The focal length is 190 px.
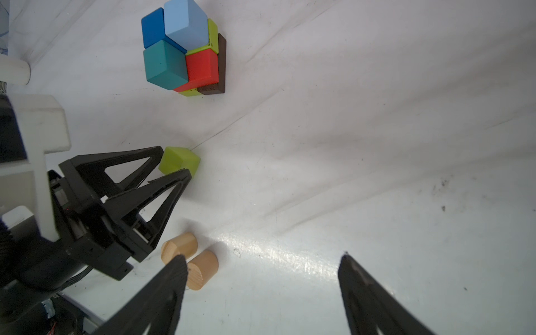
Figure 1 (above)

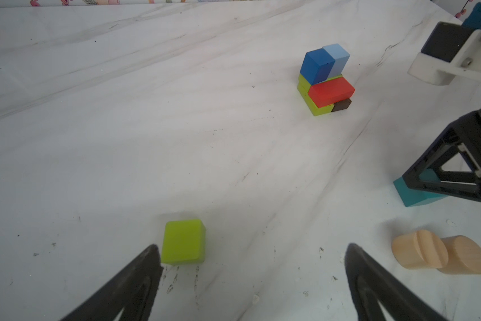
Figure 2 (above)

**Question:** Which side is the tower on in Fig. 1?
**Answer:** Left

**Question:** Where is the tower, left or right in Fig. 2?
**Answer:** Right

